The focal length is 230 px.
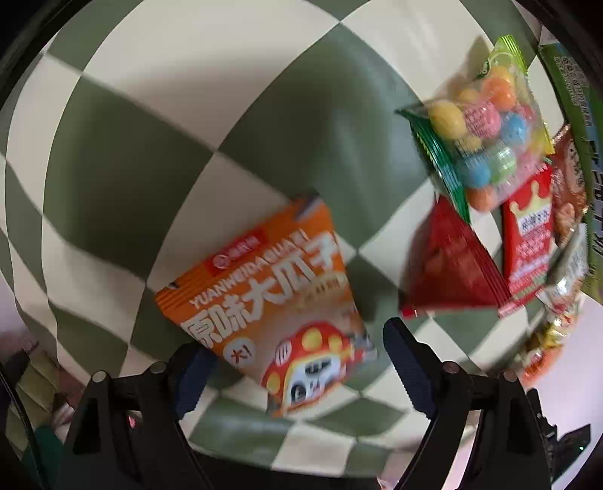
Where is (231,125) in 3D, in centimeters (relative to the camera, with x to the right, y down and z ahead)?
(-2.7, -4.9, 7.4)

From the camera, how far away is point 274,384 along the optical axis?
9.6 cm

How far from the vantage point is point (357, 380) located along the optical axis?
0.127 meters

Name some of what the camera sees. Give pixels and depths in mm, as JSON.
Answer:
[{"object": "orange seed packet", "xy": [271, 294], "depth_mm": 94}]

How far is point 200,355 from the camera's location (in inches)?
3.27

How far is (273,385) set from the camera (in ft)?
0.314

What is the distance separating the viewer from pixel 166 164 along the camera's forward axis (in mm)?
74

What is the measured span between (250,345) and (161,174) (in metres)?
0.080

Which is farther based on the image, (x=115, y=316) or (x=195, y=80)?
(x=115, y=316)

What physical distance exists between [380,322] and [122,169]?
0.147m

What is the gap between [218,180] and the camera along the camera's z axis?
8.0 cm

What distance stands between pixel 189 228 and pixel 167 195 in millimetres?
17

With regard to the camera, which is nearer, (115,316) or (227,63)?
(227,63)

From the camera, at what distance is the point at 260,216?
88 mm

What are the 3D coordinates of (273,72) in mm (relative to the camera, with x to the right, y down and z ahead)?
(-11, -71, 69)

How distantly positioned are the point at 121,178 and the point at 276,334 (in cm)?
9.7

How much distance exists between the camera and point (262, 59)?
65 mm
